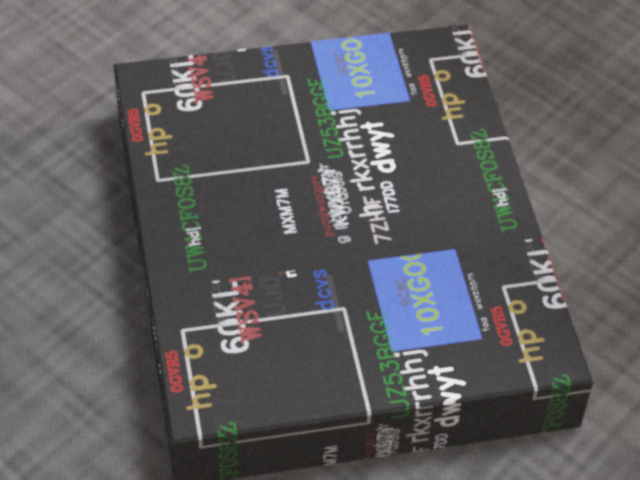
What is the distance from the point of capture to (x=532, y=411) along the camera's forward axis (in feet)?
1.46

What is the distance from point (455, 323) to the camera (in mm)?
449

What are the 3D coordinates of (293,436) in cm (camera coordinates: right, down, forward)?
(-0.7, 5.2, 43.2)

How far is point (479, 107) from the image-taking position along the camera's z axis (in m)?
0.50

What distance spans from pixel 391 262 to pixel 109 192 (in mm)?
99

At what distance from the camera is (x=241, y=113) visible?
19.54 inches

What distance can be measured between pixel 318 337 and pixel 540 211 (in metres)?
0.10

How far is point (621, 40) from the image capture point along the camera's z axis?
1.822 ft

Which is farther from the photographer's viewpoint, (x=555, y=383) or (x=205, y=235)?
(x=205, y=235)

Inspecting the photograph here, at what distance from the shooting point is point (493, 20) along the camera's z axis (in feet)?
1.84

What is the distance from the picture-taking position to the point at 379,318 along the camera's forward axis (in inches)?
17.70

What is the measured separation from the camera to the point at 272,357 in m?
0.44

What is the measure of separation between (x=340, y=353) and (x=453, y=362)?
0.101 ft

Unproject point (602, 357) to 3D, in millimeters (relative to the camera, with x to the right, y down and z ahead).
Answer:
(82, 34, 473)

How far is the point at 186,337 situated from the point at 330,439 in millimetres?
48

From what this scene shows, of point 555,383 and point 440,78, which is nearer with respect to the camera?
point 555,383

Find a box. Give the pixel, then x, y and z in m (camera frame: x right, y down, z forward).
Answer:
[340, 256], at (0.006, 0.005, 0.463)

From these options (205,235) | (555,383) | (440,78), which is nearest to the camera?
(555,383)
